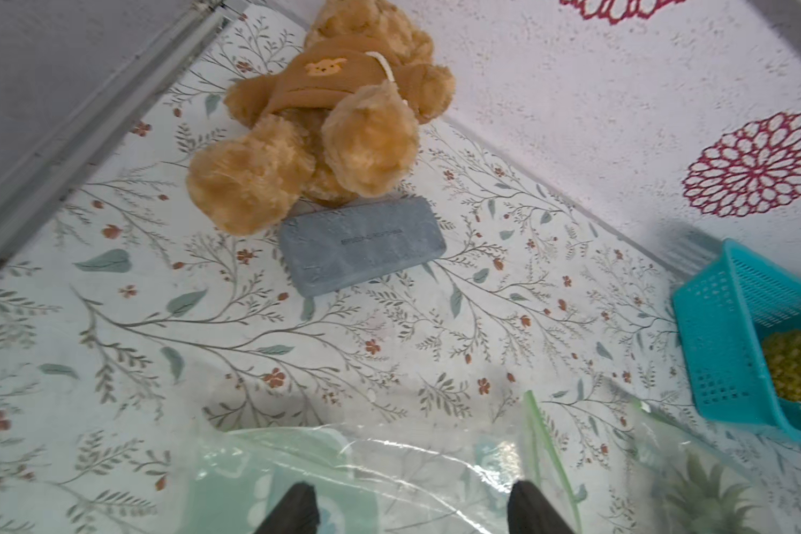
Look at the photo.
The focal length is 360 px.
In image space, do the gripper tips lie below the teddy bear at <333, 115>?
Yes.
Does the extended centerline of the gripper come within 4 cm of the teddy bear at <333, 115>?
no
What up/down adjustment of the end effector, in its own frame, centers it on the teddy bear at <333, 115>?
You'd move 8 cm up.
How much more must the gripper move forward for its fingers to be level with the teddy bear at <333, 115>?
Something like 21 cm.
